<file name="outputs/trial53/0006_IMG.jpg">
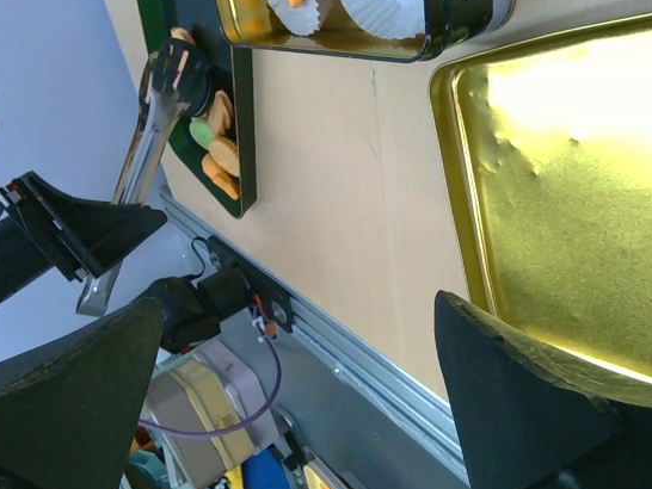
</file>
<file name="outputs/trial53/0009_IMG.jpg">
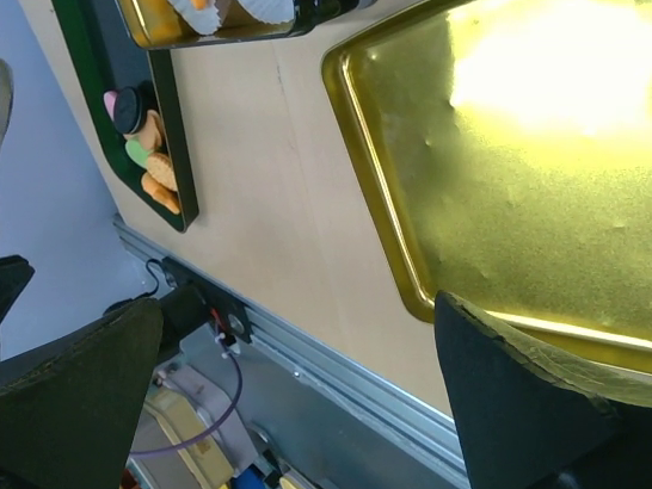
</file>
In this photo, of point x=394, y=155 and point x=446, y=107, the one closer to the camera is point x=446, y=107.
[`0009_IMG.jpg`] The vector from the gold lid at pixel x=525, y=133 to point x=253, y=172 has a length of 9.2 inches.
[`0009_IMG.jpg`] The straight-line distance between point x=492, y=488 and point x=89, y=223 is 32.2 inches.
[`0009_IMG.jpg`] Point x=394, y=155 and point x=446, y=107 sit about 1.8 inches from each other.
